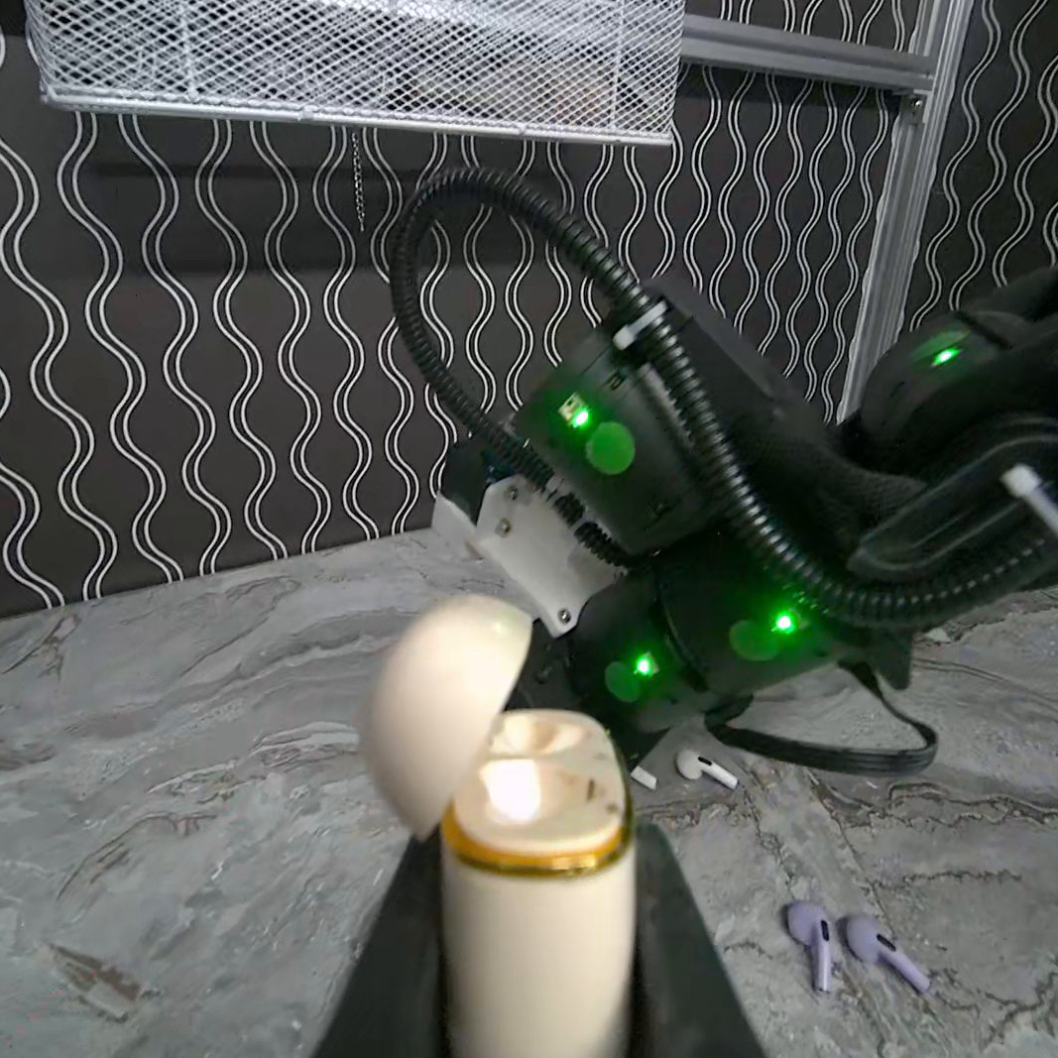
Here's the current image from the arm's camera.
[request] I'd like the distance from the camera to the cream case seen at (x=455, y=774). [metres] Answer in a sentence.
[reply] Seen from the camera, the cream case seen at (x=455, y=774) lies at a depth of 0.070 meters.
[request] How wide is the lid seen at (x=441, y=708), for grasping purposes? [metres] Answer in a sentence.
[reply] The lid seen at (x=441, y=708) measures 0.014 meters across.
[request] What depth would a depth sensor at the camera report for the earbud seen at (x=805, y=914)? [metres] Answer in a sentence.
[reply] The earbud seen at (x=805, y=914) lies at roughly 0.292 meters from the camera.
